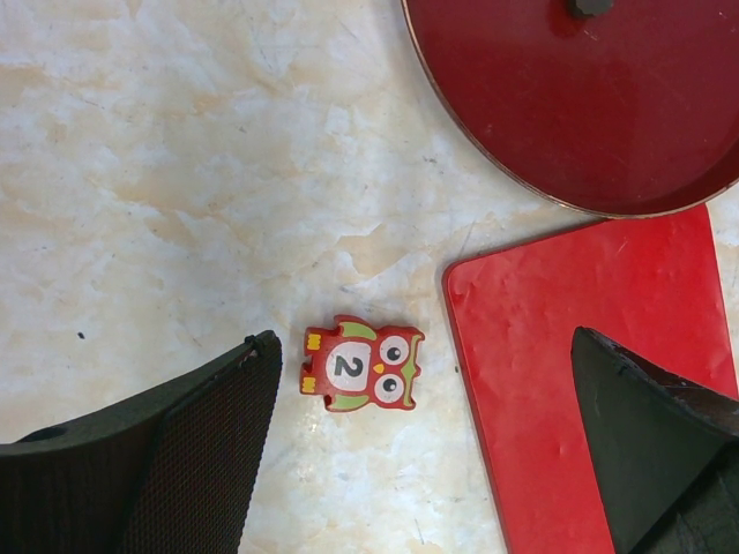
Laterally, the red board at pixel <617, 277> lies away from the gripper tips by 13 centimetres right.
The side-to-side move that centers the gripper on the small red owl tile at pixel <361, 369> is 4 centimetres left.
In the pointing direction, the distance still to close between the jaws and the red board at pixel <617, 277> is 14 centimetres.
